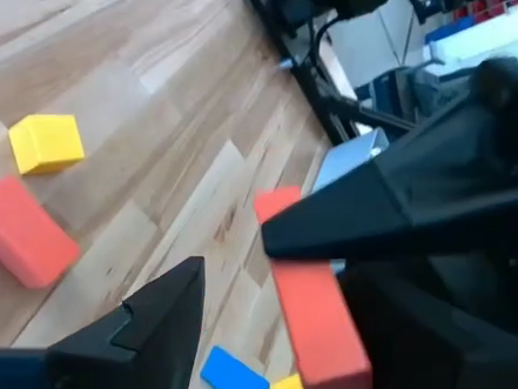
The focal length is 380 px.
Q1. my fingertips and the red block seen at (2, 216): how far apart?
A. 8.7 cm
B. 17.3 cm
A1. B

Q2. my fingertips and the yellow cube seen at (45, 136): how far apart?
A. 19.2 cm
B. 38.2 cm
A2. A

